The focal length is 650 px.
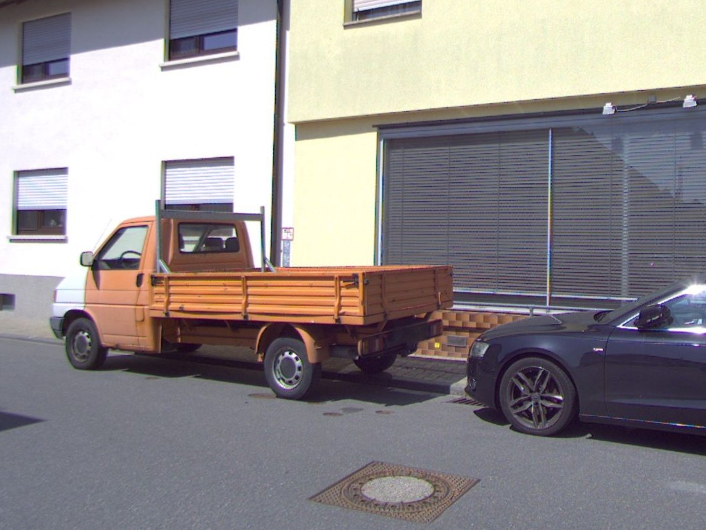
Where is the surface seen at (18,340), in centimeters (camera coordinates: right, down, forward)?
(-523, 113, 1109)

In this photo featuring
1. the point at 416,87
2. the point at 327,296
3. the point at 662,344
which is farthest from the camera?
the point at 416,87

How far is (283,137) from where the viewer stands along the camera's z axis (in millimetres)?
10528

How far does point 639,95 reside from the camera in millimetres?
7458

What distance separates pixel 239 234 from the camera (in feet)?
30.1

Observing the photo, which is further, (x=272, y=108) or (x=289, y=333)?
(x=272, y=108)

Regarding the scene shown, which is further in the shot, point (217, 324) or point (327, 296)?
point (217, 324)

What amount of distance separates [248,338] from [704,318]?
4859mm

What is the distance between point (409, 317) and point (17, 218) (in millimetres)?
10525

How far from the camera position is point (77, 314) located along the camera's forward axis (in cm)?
868

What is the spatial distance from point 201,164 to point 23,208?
5244 millimetres

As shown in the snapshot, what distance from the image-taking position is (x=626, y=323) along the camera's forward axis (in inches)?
197

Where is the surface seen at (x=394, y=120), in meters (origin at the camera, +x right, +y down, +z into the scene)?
(0.61, -2.04, 9.37)

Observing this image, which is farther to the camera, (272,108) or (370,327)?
(272,108)

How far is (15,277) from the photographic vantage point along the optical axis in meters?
14.2

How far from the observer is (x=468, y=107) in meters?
8.70

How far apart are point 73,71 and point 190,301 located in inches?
313

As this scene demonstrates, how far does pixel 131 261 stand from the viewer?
27.4 ft

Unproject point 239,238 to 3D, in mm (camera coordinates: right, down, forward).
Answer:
(-1528, -360, 9140)

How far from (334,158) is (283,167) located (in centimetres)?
99

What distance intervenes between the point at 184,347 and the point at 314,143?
3.49 m

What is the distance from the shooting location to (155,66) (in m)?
12.1

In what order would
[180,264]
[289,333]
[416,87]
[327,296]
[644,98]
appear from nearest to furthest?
[327,296]
[289,333]
[644,98]
[180,264]
[416,87]
